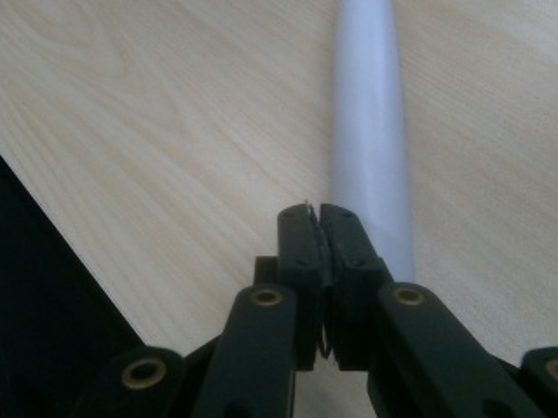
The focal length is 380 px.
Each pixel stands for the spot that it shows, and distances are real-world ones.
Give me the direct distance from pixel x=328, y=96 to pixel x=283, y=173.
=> 4.1 cm.
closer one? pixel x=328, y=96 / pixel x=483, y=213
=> Pixel x=483, y=213.
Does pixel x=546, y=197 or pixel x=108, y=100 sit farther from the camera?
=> Pixel x=108, y=100.
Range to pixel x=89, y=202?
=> 15.1 cm.
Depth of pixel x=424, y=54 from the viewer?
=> 16.5 cm.
